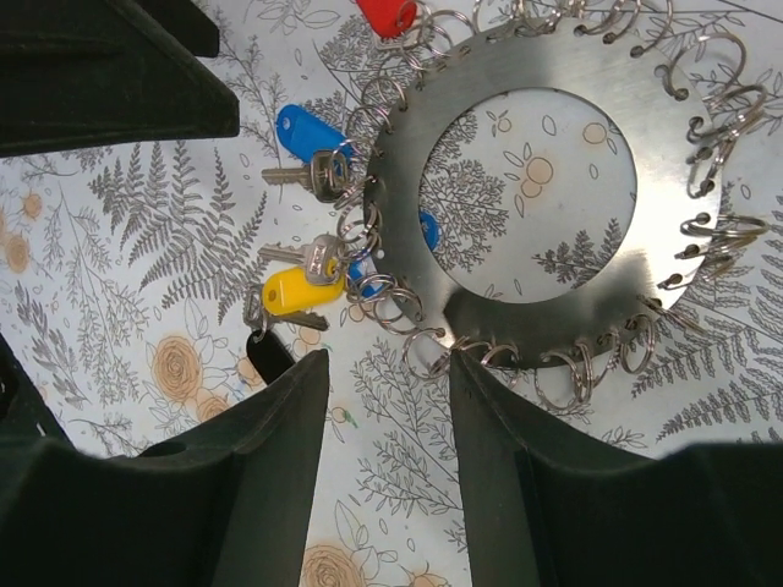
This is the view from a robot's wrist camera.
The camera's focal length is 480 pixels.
How wide is the blue key seen at (302,133), for grasping purposes in m? Just the number. 0.021
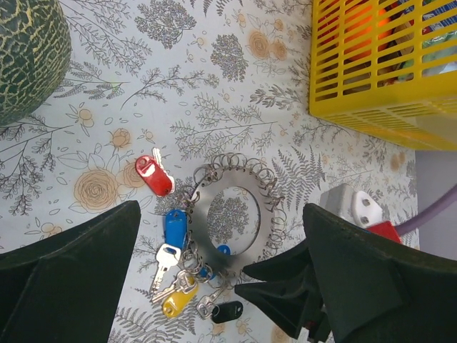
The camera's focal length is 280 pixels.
How wide is the black tag seen at (224,312), for grasping purposes in m? Just the number. 0.023
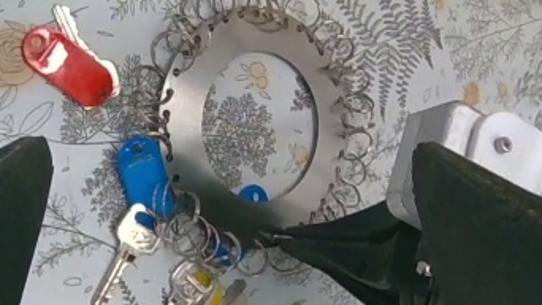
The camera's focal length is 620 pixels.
How wide is the red key seen at (86,78), for grasping purposes in m? Just the number. 0.024
